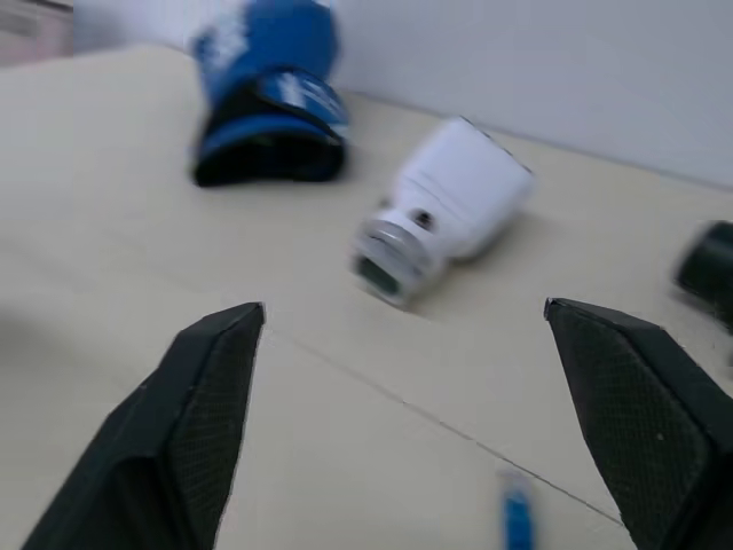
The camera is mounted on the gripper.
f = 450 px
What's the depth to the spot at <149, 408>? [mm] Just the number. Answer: 62
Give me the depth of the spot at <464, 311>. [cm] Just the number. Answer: 27.8
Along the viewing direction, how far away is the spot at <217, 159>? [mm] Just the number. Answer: 388
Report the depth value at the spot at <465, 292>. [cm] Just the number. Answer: 29.1
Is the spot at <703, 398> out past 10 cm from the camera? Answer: No.
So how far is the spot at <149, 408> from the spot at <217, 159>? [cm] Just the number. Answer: 35.9
